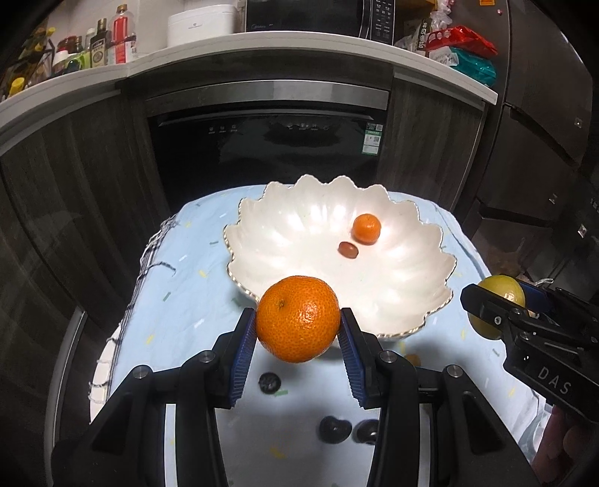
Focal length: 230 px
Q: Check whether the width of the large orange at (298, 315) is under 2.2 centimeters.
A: No.
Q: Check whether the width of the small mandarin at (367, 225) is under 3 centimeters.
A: No.
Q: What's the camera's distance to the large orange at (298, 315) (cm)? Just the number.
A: 10.0
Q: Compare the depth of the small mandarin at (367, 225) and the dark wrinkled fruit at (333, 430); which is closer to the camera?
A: dark wrinkled fruit
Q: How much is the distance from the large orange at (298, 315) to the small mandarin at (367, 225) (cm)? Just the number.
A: 25.4
